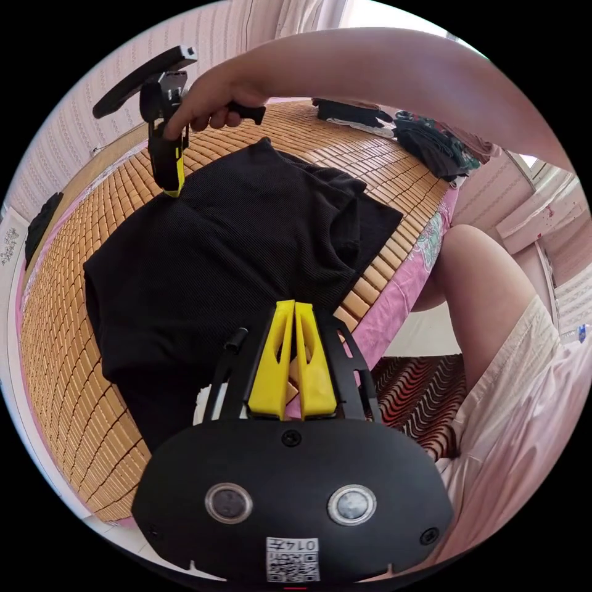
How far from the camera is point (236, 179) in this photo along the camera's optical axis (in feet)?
0.766

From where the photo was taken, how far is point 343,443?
44 mm

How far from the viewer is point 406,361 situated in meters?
0.401

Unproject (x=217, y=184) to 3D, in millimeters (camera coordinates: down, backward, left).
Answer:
(-191, -226, 130)

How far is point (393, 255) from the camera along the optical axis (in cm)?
24.4

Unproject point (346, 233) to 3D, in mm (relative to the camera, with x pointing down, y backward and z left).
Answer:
(-97, -227, -69)

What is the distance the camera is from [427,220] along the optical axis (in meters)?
0.289

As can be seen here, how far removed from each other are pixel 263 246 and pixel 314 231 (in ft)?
0.229

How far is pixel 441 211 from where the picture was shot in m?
0.322

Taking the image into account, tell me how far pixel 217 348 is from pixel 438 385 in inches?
15.61

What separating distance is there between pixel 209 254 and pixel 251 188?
13.0 centimetres

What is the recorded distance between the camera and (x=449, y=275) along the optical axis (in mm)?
295

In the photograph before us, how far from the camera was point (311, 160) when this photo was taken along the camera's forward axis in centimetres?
30.6

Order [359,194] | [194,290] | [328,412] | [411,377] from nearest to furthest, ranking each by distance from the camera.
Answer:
[328,412] < [194,290] < [359,194] < [411,377]

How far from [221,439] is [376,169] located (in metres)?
0.514

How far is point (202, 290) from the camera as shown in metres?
0.180

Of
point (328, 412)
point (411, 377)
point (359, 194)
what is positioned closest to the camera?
point (328, 412)

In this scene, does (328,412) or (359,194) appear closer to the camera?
(328,412)

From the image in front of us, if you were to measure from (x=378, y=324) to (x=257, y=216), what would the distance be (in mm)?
220

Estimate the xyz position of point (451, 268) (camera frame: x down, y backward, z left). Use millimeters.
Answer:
(-75, -291, -341)

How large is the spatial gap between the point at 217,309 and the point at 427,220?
1.410 ft

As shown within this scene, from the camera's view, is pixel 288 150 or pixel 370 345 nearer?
pixel 370 345

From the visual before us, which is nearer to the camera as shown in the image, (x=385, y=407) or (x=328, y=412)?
(x=328, y=412)
